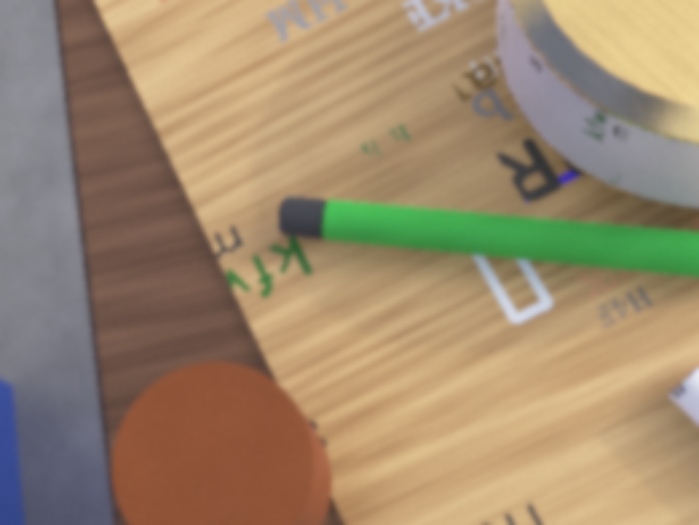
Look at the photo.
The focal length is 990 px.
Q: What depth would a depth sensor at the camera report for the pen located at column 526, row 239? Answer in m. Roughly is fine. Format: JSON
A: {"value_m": 0.20}
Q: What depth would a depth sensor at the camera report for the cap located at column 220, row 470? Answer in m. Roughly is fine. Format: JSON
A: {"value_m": 0.17}
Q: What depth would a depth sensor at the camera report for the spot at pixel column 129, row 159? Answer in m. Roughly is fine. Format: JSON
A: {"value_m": 0.23}
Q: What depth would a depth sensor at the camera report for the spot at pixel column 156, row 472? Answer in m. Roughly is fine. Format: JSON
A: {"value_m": 0.17}
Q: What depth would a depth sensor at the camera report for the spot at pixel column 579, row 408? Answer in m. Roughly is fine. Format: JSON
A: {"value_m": 0.20}
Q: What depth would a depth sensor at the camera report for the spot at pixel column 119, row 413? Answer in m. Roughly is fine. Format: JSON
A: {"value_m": 0.21}
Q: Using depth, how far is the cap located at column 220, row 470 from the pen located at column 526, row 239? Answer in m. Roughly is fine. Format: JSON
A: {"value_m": 0.08}
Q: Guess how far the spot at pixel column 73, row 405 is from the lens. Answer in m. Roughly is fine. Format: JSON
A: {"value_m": 0.92}
